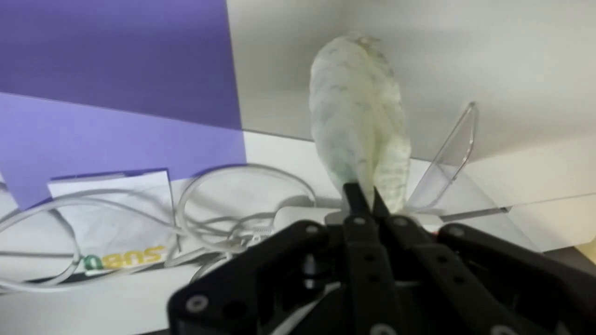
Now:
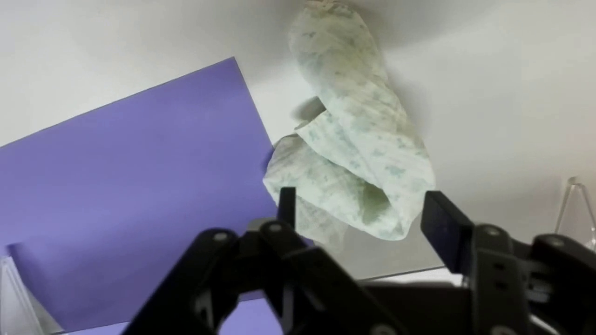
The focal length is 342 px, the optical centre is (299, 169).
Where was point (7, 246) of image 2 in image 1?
out of view
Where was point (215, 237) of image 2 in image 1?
on the gripper
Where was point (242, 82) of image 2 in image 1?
out of view
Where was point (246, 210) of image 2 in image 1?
[175, 16]
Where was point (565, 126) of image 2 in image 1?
[486, 49]
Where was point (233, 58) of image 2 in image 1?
out of view
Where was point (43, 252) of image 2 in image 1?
out of view
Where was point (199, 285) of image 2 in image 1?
on the gripper
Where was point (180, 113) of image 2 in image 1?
out of view
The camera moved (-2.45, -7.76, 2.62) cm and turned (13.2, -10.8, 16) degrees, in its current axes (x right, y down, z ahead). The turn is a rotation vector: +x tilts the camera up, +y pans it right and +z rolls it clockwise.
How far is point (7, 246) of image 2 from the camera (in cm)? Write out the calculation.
Same point in image 1: out of view, so can't triangulate
Estimated depth ≈ 29.8 cm
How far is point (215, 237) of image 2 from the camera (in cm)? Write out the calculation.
Same point in image 1: it moves with the camera, so can't triangulate
Estimated depth ≈ 11.3 cm
